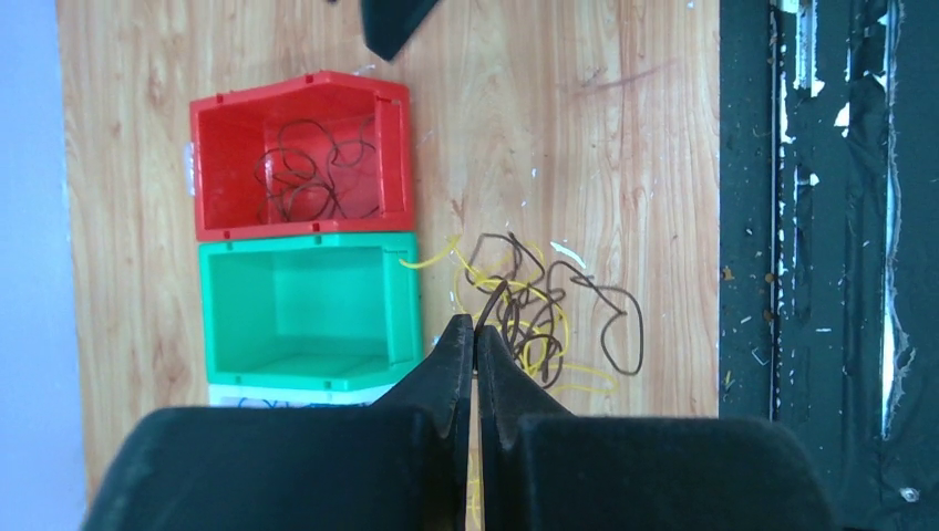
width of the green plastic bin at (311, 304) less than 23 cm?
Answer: Yes.
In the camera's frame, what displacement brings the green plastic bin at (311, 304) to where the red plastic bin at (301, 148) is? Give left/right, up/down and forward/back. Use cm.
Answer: Left: 0.7 cm; up: 14.9 cm; back: 0.8 cm.
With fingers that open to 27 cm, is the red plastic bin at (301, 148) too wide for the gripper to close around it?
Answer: No.
